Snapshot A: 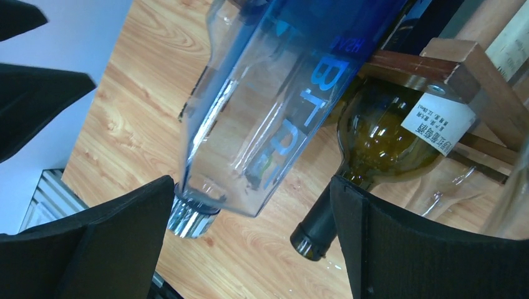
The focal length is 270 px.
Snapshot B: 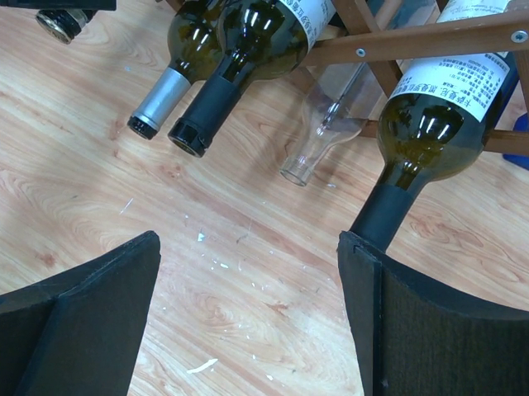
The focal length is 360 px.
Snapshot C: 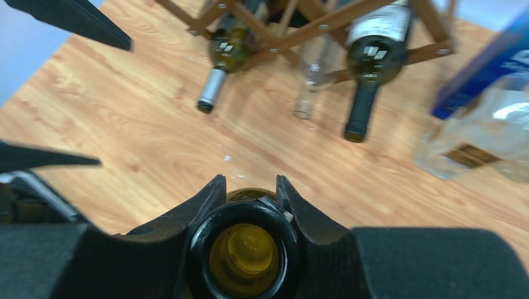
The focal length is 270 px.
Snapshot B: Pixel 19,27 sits 45.3 cm from the camera.
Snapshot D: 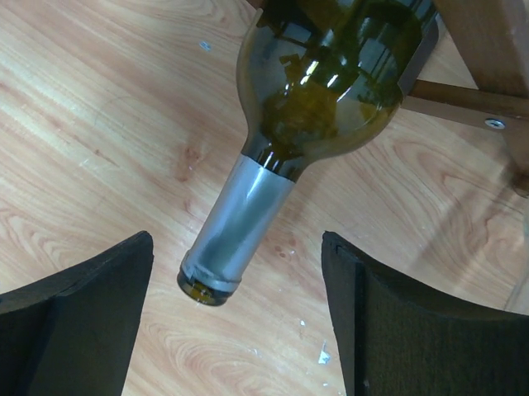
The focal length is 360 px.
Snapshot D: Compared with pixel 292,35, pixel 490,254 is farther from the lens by 10.3 cm.
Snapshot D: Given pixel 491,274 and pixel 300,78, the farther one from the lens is pixel 491,274.
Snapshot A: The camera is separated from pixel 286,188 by 38.0 cm.
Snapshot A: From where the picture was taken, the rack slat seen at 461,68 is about 10.0 cm away.
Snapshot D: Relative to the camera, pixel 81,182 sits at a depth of 25.4 cm.
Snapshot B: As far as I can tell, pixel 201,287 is 38.8 cm from the camera.
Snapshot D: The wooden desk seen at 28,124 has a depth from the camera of 25.3 cm.
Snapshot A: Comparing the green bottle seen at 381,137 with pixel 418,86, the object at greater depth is the green bottle seen at 381,137.
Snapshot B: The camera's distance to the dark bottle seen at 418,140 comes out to 23.6 cm.
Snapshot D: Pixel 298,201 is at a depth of 24.5 cm.
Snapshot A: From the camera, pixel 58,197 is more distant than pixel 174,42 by 11.1 cm.
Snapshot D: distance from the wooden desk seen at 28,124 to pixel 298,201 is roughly 20.5 cm
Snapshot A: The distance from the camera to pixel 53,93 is 17.2 cm.
